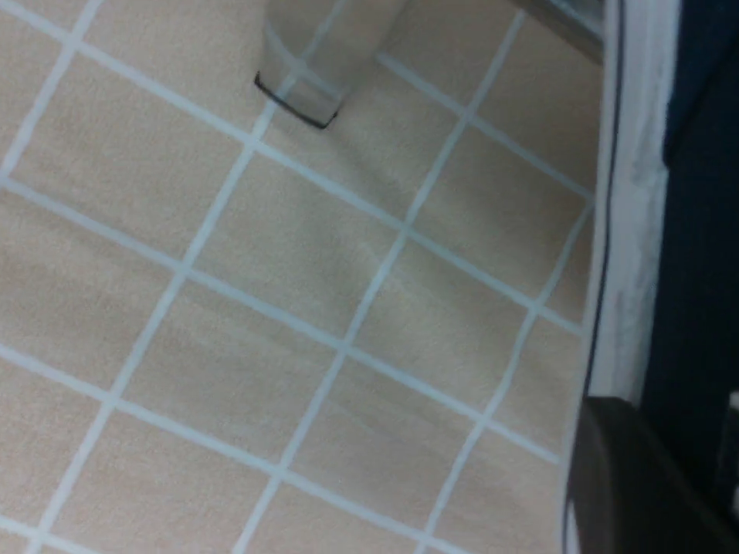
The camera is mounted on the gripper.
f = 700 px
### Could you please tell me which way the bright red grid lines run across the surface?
The grid lines are actually a pale bluish white, not red, and they run diagonally in two directions.

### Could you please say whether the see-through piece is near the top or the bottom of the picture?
Near the top.

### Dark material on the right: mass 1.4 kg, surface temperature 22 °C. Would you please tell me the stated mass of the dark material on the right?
The stated mass is 1.4 kg.

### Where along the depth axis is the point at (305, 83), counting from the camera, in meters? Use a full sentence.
The distance between the lens and the point at (305, 83) is 0.188 meters.

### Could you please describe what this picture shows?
A beige surface with a grid of pale lines fills most of the view, with a see-through piece with a dark-edged tip at the top and dark navy material bordered by a white strip on the right.

